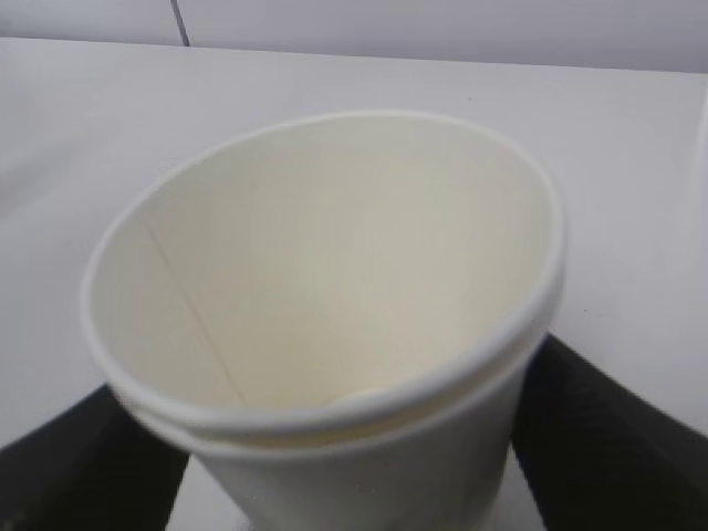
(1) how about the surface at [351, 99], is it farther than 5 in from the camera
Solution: Yep.
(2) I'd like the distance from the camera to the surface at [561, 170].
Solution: It's roughly 0.239 m from the lens.
